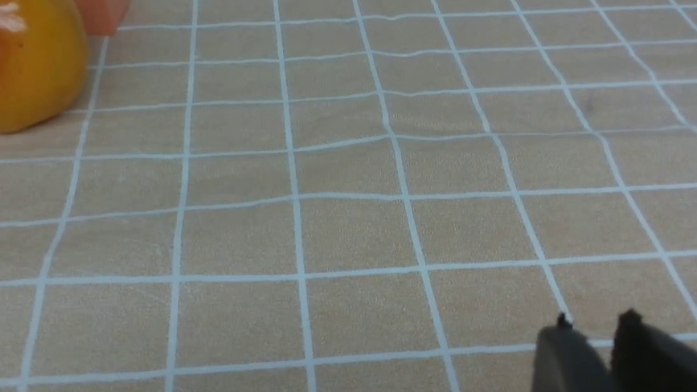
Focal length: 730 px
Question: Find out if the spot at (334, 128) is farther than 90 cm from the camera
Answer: no

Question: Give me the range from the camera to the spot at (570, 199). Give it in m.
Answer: approximately 0.324 m

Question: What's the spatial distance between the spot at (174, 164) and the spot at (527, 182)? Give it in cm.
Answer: approximately 15.9 cm

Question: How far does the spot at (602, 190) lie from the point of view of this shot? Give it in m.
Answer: approximately 0.329 m

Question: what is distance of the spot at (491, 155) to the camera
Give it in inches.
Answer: approximately 13.5 in

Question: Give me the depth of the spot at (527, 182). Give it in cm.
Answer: approximately 33.1 cm

